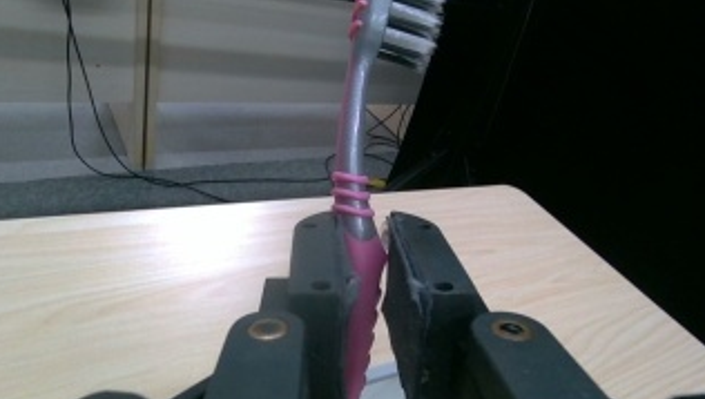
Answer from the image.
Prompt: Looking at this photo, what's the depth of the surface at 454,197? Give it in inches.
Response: 24 in.

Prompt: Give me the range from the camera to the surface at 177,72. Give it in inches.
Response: 55 in.

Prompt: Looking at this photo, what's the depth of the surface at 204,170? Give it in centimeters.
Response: 167 cm.

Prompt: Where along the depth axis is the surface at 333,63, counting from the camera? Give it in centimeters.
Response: 169 cm.

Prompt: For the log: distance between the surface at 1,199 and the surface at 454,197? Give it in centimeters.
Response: 127 cm.

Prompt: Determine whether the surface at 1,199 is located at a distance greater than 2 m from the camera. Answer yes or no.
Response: No.

